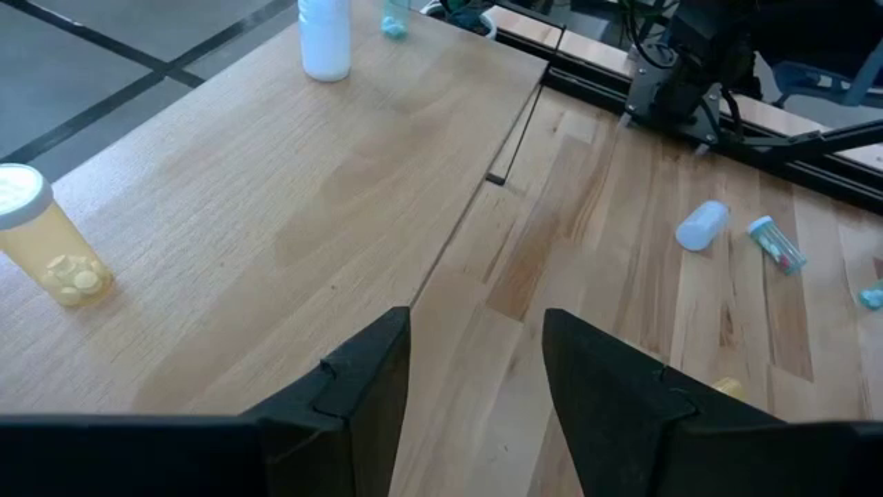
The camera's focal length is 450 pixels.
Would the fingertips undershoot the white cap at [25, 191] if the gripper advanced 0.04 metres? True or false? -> true
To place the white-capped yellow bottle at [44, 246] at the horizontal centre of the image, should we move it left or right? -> right
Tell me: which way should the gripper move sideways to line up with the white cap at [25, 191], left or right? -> left
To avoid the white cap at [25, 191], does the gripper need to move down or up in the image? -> down
